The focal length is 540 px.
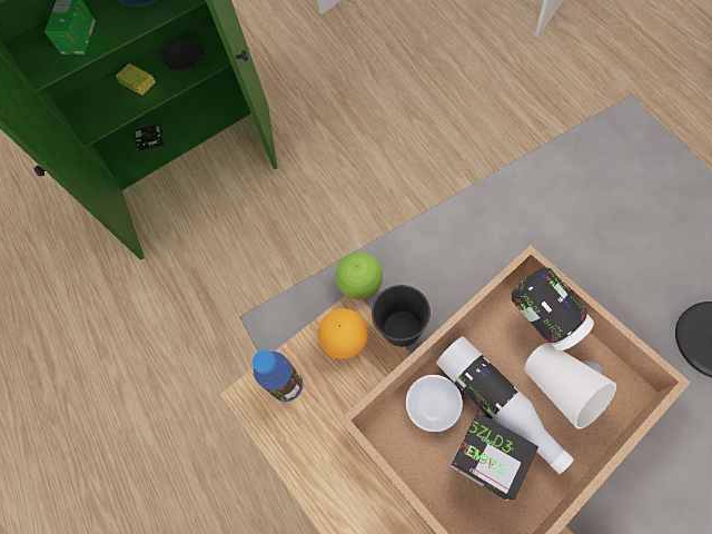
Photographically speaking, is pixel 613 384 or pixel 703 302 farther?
pixel 703 302

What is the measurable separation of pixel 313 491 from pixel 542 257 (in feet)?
1.626

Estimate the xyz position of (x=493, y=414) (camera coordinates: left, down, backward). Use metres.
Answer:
(-0.199, 0.213, -0.773)

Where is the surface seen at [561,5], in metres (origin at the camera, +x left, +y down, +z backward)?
(-0.807, -1.029, -2.082)

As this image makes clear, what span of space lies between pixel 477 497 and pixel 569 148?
0.647 m

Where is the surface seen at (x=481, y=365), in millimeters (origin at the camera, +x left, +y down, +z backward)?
(-185, 146, -791)

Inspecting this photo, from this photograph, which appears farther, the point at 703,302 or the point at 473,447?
the point at 703,302

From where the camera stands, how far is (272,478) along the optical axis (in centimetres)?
146.1

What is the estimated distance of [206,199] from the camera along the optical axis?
72.82 inches

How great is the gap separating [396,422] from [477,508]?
16.7 cm

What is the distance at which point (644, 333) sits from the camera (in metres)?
0.848

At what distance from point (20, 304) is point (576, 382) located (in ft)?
5.513

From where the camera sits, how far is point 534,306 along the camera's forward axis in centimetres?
75.2

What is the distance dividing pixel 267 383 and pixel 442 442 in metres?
0.275

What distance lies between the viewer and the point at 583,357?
838 mm

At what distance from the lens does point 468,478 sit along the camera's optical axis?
0.783 meters

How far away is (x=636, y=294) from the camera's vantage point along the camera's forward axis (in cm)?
87.6

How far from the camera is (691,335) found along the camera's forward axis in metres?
0.821

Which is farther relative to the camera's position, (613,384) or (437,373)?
(437,373)

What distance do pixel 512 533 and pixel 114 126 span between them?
1565 millimetres

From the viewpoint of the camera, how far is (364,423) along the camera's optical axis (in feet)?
2.725
